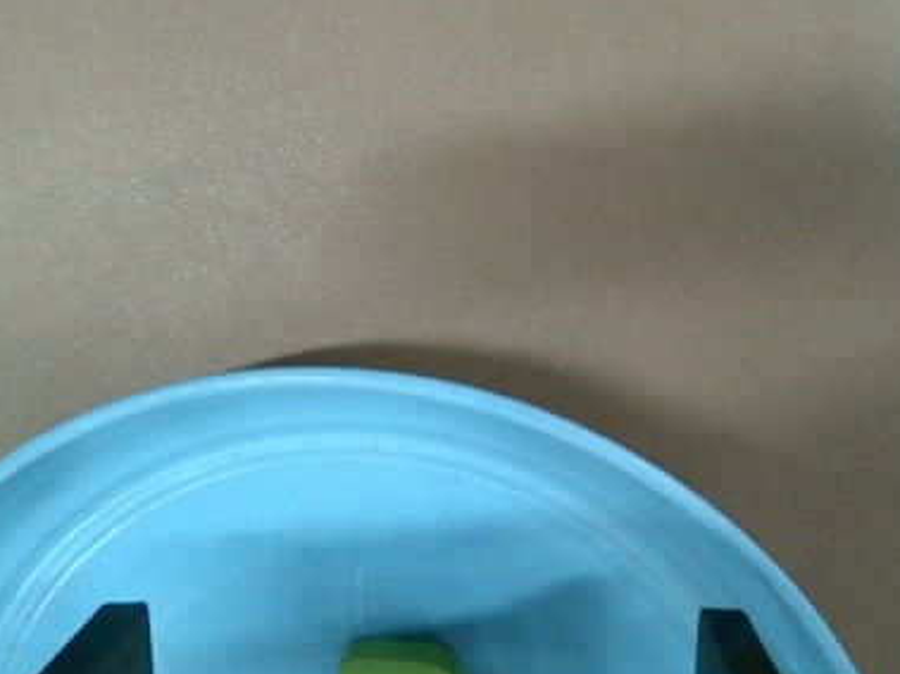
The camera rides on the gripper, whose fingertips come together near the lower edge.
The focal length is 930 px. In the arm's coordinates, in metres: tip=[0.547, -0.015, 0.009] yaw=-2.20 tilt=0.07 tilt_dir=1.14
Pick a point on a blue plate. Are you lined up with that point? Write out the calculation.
Blue plate: pixel (291, 513)
Going straight down, the gripper lands at: (429, 639)
Gap right in the picture: about -0.026 m
Gap up in the picture: about 0.023 m
Picture right, in the arm's axes = (cos(yaw), sin(yaw)) = (cos(-2.20), sin(-2.20)) = (-0.589, -0.808)
Picture up, in the arm's axes = (-sin(yaw), cos(yaw)) = (0.808, -0.589)
Move = gap right * picture right + gap up * picture up = -0.026 * (-0.589, -0.808) + 0.023 * (0.808, -0.589) = (0.034, 0.007) m
Goal = tip + move = (0.547, -0.015) + (0.034, 0.007) = (0.581, -0.008) m
Distance to move = sqrt(0.034^2 + 0.007^2) = 0.035 m
Lined up (within 0.02 m)? 0.035 >= 0.02, so no
